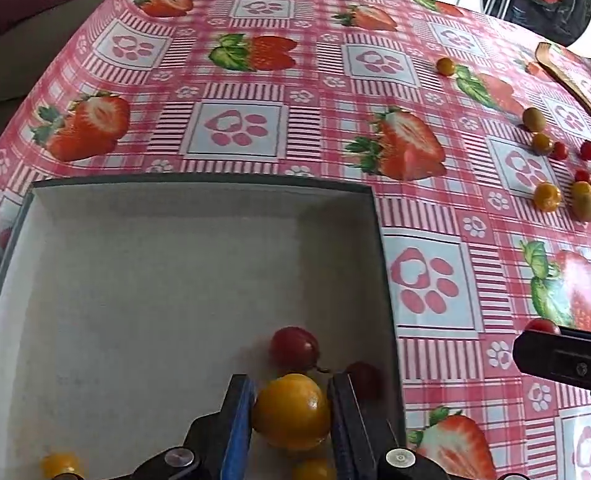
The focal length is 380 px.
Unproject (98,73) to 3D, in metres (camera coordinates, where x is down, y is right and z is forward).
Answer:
(-0.159, -0.178, 0.295)

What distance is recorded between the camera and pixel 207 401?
0.172 meters

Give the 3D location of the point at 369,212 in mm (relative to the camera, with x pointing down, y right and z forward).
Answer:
(-16, 43, 218)

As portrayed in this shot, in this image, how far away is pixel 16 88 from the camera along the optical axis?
0.636m

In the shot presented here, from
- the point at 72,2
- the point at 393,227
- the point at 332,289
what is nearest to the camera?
the point at 332,289

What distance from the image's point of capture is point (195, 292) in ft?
0.665

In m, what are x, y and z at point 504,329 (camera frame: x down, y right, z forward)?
(0.053, 0.132, 0.210)

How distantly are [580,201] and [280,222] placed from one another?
10.19 inches

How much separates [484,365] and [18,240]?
0.281 meters

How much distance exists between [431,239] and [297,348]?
0.124 metres

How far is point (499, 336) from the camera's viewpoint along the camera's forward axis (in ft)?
0.680

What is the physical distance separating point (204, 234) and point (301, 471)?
0.143m

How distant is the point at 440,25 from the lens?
444mm

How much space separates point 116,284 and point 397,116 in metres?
0.251

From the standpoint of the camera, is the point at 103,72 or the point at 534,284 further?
the point at 103,72

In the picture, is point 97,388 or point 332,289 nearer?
point 97,388

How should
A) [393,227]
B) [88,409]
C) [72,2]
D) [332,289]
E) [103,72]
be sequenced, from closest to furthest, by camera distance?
[88,409] → [332,289] → [393,227] → [103,72] → [72,2]

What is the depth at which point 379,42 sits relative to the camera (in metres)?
0.377

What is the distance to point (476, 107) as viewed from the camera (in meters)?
0.336

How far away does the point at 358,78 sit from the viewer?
33.5 centimetres

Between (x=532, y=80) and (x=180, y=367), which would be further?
(x=532, y=80)

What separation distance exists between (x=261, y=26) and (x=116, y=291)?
33.2 centimetres

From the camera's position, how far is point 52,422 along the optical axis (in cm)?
15.4
